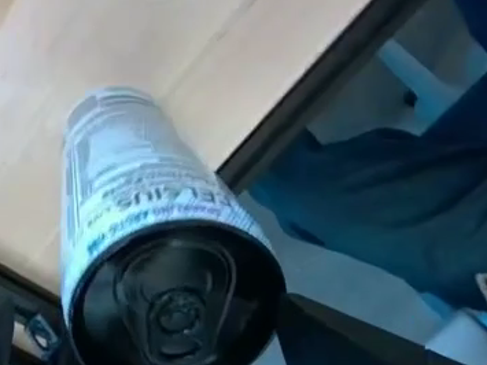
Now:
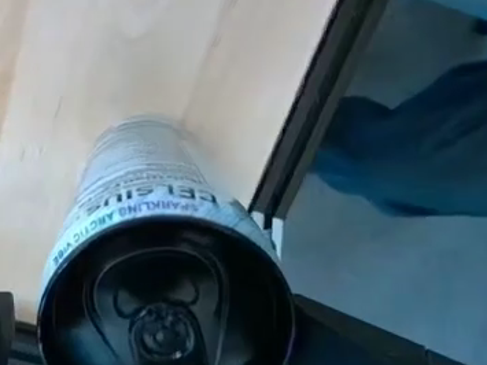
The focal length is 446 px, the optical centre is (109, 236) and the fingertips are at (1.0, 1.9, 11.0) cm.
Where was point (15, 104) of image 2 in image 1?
[12, 21]
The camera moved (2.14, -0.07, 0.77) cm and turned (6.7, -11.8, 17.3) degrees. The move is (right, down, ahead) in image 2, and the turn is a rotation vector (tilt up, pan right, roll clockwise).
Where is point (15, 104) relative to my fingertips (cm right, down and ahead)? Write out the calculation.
In image 1: (12, 21)
Lens distortion: small
With the camera's turn undone = (12, 21) rotated by (-6.7, 11.8, -17.3) degrees = (59, 109)
Shift in x = 59 − 15 = 44 px
Pixels from centre = 59 − 109 = -50 px
Depth = (focal length × move right − pixels from centre × move ahead) ÷ shift = (446 × 2.14 − (-50) × 0.77) ÷ 44 = (954.44 − (-38.5)) ÷ 44 = 992.94 ÷ 44 = 22.6 cm
Right of the camera = (x − centre x) × depth ÷ focal length = (15 − 109) × 22.6 ÷ 446 = -4.8 cm
Down from the camera = (y − centre y) × depth ÷ focal length = (104 − 236) × 22.6 ÷ 446 = -6.7 cm
From the fingertips = (right, down, depth) − fingertips = (-4.8, -6.7, 22.6) − (1.0, 1.9, 11.0) = (-5.8, -8.6, 11.6) cm
Is that point where the fingertips would close? no
